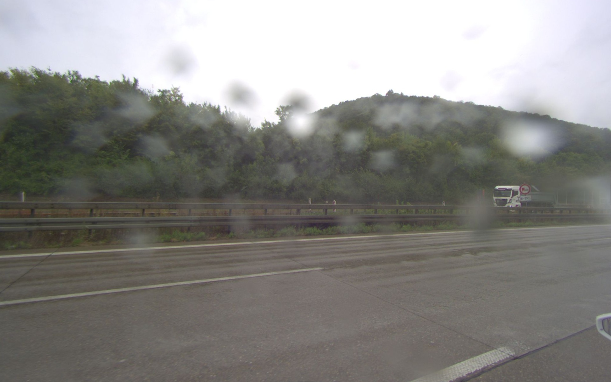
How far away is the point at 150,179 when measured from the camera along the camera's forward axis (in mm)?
31067

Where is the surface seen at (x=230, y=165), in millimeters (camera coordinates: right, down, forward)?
(-8662, -3050, 35213)

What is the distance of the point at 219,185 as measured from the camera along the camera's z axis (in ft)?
111

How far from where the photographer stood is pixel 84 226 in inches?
337

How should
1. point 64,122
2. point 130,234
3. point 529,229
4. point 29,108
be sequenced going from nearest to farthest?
1. point 130,234
2. point 529,229
3. point 64,122
4. point 29,108

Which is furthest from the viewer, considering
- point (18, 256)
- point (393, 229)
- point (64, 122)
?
point (64, 122)

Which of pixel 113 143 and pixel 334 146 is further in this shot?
pixel 334 146

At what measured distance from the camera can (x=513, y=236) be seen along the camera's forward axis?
22.6m

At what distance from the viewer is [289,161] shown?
42.4m

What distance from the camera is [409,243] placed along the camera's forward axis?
384 inches

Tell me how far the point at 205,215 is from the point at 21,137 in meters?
28.4

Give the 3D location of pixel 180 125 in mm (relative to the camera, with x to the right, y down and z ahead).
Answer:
(-15100, -7741, 37256)

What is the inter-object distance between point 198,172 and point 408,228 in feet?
84.7

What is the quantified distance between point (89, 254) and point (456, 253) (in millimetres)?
10019

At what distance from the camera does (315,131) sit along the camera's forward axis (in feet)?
140

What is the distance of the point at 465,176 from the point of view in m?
59.4

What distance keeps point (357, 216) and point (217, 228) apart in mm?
5801

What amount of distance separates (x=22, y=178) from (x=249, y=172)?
2104 cm

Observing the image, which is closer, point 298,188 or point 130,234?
point 130,234

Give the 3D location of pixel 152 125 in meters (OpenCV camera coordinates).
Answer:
(-17.47, -7.30, 35.21)

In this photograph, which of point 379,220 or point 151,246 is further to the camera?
point 379,220

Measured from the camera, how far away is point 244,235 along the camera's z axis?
10572 millimetres

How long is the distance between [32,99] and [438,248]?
3843 centimetres
